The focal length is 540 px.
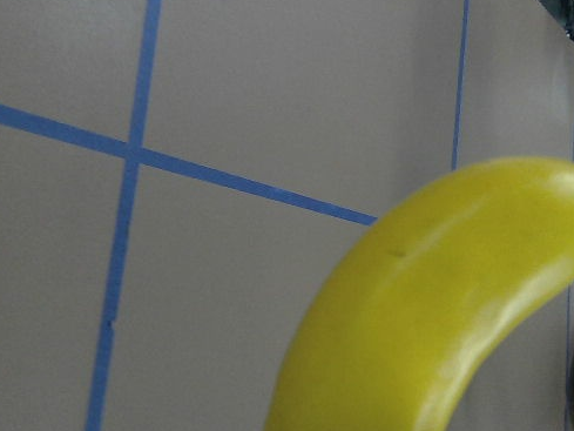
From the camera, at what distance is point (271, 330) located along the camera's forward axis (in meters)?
0.417

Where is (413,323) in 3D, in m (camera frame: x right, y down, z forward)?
(0.028, 0.024, 0.121)

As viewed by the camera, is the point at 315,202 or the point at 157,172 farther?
the point at 315,202

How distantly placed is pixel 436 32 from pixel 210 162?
343 mm

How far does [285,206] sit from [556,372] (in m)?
0.633

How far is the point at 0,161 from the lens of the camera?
280 mm

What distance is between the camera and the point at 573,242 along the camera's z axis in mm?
136

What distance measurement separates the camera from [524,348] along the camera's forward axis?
0.752 meters

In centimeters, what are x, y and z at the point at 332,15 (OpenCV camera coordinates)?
(4.0, -17.3, 46.8)

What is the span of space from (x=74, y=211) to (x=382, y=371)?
24.1cm

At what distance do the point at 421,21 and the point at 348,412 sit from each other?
1.747 feet

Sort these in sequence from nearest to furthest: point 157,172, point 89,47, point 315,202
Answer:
point 89,47 → point 157,172 → point 315,202

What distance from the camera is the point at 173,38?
35.4 cm

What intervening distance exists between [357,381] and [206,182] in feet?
0.892

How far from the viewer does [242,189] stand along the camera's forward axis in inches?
15.59

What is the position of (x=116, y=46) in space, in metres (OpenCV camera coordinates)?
(-0.103, -0.102, 0.326)

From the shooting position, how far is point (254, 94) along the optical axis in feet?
1.325

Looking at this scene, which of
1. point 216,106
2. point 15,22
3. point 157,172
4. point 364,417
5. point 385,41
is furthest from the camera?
point 385,41

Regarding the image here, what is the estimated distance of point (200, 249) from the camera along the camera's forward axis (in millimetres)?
370

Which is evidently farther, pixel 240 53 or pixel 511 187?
pixel 240 53

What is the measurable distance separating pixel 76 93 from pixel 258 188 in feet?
0.487

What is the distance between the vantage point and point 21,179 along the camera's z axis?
0.945ft

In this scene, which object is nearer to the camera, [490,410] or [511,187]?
[511,187]
